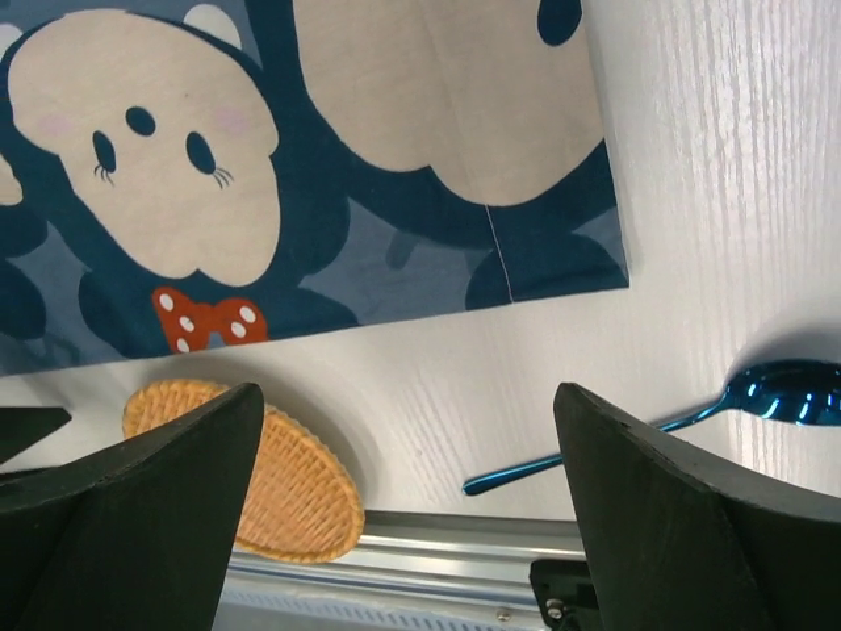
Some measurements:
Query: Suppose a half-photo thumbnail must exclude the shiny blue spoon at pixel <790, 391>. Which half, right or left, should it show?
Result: Left
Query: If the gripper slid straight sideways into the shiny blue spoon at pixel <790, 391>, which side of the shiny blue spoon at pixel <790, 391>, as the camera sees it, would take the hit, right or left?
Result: Left
